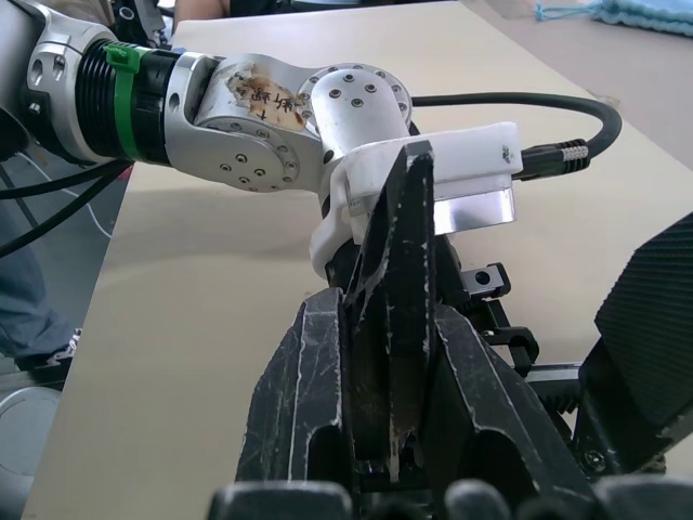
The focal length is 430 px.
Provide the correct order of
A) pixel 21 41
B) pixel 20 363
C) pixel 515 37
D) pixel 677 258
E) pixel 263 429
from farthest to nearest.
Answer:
1. pixel 20 363
2. pixel 515 37
3. pixel 21 41
4. pixel 677 258
5. pixel 263 429

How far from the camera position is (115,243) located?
26.1 cm

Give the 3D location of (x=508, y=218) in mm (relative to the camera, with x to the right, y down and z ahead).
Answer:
(42, -10, 111)

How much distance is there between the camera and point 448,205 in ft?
0.354

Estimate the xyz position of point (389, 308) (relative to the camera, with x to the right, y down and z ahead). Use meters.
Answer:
(0.007, 0.008, 0.068)

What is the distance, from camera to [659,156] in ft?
1.010

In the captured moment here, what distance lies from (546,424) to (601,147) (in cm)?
10.3

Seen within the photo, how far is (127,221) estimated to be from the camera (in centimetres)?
27.5

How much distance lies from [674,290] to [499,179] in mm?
45

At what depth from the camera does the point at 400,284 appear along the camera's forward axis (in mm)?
67

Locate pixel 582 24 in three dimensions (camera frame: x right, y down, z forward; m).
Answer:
(0.293, -0.292, 0.526)

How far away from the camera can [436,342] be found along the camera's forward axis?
0.073 metres

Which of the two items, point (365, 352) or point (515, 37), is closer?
point (365, 352)

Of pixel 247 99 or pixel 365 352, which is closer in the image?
pixel 365 352

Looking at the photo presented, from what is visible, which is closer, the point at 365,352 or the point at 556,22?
the point at 365,352

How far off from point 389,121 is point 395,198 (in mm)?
133

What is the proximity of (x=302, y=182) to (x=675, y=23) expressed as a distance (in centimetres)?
52.6

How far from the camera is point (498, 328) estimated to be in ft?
0.462

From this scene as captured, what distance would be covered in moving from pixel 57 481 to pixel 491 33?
580mm

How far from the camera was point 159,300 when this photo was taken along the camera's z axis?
0.741 feet

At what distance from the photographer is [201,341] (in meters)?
0.206

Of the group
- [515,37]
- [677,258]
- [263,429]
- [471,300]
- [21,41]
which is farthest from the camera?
[515,37]
